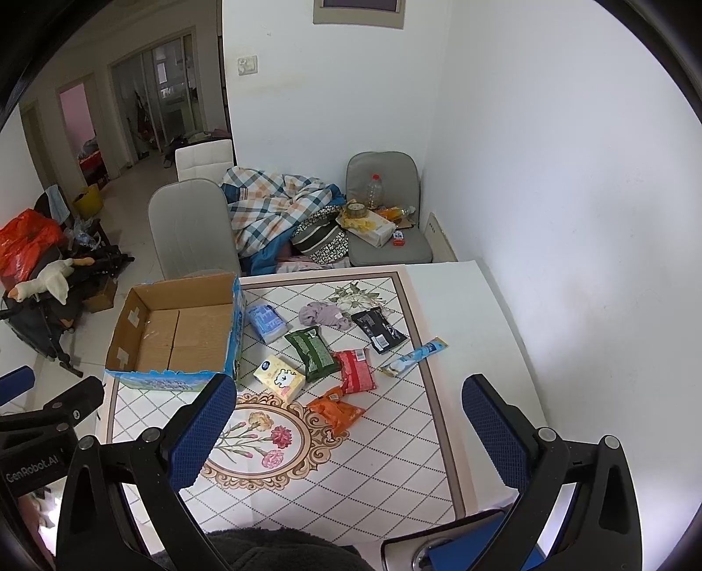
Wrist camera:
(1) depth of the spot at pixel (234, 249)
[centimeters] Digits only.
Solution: 103.7
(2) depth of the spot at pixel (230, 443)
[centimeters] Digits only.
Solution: 45.7
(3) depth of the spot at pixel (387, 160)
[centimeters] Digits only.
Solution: 120.5
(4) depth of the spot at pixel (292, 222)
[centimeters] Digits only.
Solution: 112.4
